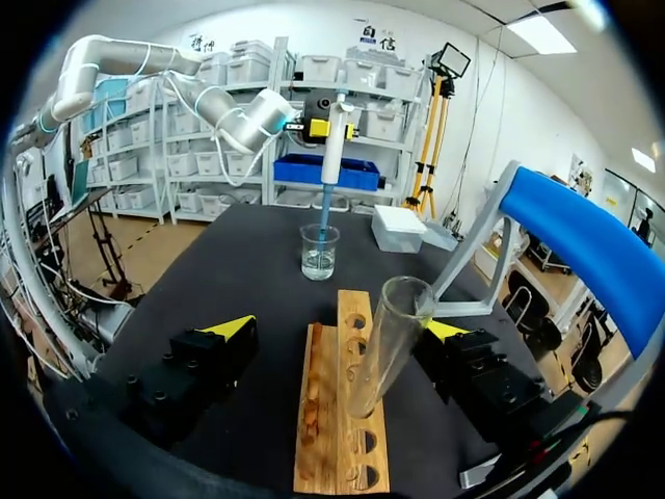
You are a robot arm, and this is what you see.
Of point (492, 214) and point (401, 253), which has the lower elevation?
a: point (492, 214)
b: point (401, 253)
b: point (401, 253)
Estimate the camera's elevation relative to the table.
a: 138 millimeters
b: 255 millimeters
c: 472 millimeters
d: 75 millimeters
b: 255 millimeters
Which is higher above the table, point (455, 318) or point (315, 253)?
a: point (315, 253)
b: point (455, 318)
a: point (315, 253)
